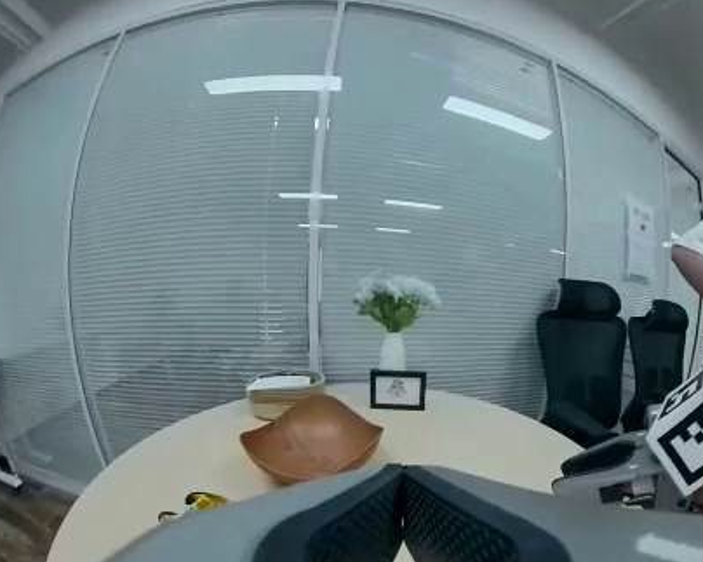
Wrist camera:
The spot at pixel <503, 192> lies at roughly 977 mm from the camera.
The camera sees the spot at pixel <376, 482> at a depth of 77 mm.
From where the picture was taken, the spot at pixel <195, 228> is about 929 mm away.
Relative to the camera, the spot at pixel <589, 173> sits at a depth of 1012 mm.
